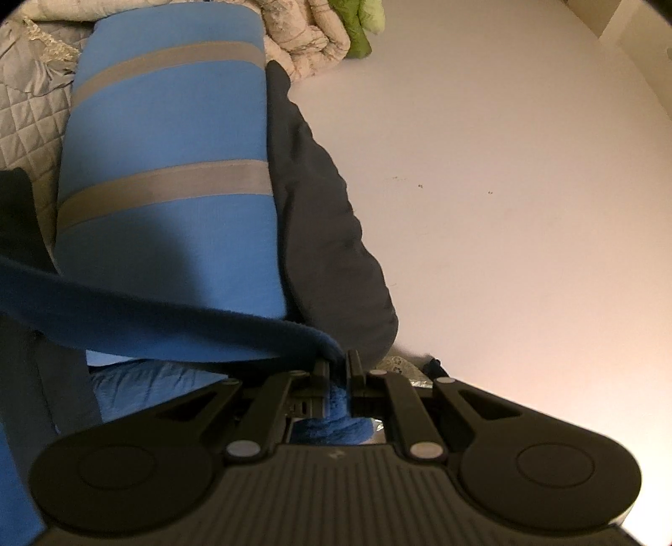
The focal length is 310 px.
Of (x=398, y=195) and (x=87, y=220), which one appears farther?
(x=398, y=195)

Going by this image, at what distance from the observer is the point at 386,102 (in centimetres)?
64.8

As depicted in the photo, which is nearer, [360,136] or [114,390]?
[114,390]

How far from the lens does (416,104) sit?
63.9 cm

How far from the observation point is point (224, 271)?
31.3 cm

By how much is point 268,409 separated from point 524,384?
0.65 m

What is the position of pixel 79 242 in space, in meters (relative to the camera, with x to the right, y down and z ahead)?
(-0.283, -0.048, 0.255)

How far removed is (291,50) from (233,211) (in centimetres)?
49.0

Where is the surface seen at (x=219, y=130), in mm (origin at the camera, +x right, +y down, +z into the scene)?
(-134, -177, 308)

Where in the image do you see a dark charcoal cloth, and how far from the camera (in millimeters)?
(328, 252), 401 millimeters

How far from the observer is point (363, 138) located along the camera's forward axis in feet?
2.10

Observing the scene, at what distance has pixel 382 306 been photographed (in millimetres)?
474

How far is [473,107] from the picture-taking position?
0.62 metres

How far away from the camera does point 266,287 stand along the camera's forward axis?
336 millimetres

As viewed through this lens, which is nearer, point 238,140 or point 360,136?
point 238,140

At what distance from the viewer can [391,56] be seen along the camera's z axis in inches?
26.06

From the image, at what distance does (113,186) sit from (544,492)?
0.39 metres

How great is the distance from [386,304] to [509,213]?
360mm
